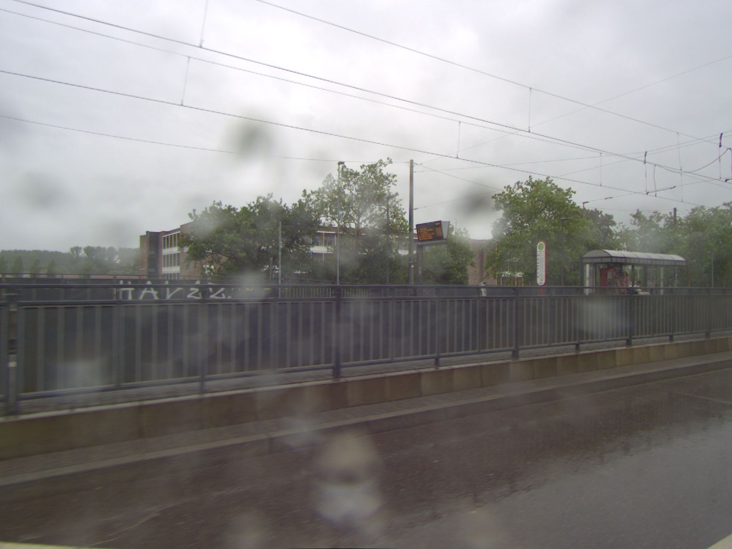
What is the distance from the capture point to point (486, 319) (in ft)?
20.0

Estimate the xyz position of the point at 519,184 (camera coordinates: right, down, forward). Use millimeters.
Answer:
(16449, -9356, 49509)

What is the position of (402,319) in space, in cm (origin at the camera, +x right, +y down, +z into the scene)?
(44, 52, 546)

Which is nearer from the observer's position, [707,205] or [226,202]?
[226,202]

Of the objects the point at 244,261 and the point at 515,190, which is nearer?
the point at 244,261

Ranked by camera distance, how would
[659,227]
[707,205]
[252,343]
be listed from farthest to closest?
[707,205], [659,227], [252,343]

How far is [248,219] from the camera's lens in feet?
98.1

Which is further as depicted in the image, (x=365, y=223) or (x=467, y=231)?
(x=467, y=231)

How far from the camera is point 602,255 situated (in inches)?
1026

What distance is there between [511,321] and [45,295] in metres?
13.4

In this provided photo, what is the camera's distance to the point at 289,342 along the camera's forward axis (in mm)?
4517

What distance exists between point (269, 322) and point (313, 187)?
33479 mm

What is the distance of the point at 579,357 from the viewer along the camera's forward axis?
701cm

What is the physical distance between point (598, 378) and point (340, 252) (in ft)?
111

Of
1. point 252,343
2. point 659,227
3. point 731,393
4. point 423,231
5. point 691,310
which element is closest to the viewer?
point 252,343

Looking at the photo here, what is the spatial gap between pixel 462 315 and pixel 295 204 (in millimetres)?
30793

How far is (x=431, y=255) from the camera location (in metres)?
42.6

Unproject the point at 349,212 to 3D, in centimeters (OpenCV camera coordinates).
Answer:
(-134, -473, 3562)

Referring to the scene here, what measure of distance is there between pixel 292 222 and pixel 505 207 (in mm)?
22822

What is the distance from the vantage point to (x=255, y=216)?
33491 millimetres

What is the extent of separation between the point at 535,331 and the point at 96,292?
13047 millimetres

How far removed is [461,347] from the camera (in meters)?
5.82

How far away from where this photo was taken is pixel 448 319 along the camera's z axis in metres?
5.71
